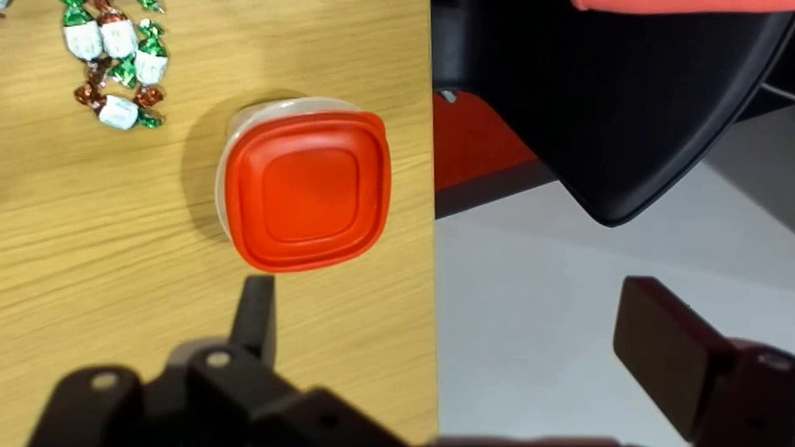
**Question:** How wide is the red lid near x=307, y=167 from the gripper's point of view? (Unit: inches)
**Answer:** ~4.5 in

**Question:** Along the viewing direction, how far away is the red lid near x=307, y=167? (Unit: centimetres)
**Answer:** ~42.2 cm

